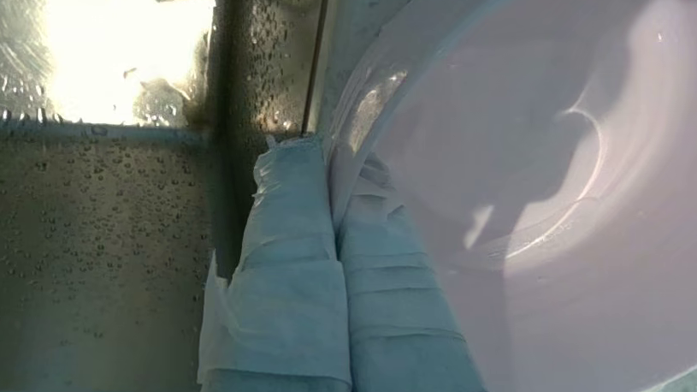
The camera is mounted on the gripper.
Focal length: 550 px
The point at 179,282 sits 0.28 meters from the camera.
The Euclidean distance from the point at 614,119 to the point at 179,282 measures 0.20 meters.
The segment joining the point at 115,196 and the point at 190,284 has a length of 0.09 meters.
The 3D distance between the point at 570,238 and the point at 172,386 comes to 0.16 meters.
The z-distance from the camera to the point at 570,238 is 0.20 meters.
